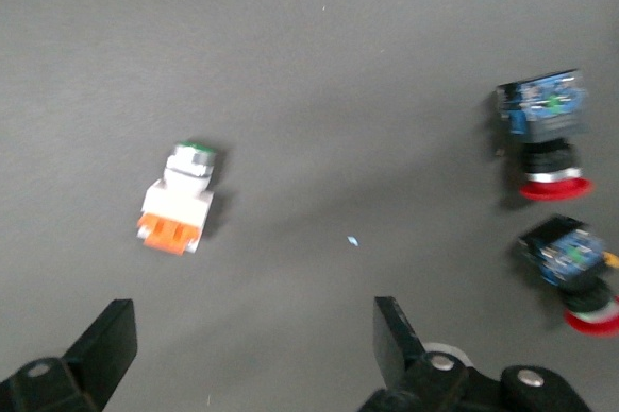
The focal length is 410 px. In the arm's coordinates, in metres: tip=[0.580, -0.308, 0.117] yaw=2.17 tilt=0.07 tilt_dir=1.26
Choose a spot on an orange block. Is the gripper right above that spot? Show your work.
Orange block: at (170, 235)
Where the gripper would land: (259, 237)
Offset right in the image ≈ -0.053 m
Offset up in the image ≈ 0.012 m
Image right, in the arm's axes = (cos(yaw), sin(yaw)) = (cos(2.17), sin(2.17)) = (-0.564, 0.826)
Image up, in the arm's axes = (-sin(yaw), cos(yaw)) = (-0.826, -0.564)
Move = offset right × image right + offset up × image up = -0.053 × (-0.564, 0.826) + 0.012 × (-0.826, -0.564) = (0.020, -0.051) m
Goal = tip + move = (0.580, -0.308) + (0.020, -0.051) = (0.600, -0.359) m
Distance to move = √(0.020² + (-0.051)²) = 0.055 m
Lined up (within 0.02 m)? 0.055 ≥ 0.02, so no
